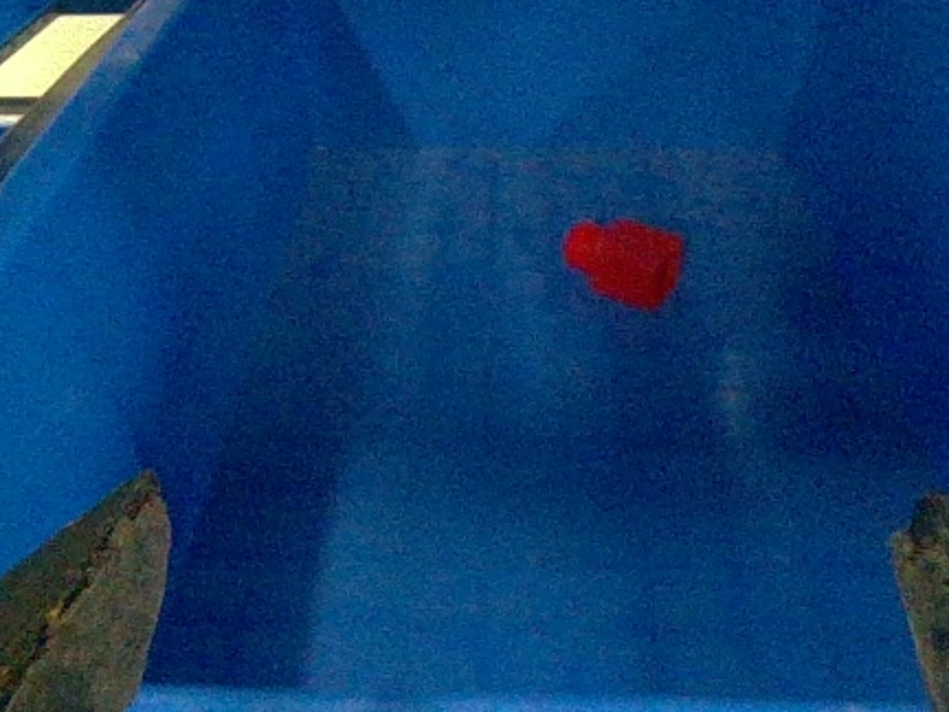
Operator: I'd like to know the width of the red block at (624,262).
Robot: Approx. 4.3 cm.
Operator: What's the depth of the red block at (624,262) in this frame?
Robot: Approx. 45.6 cm.
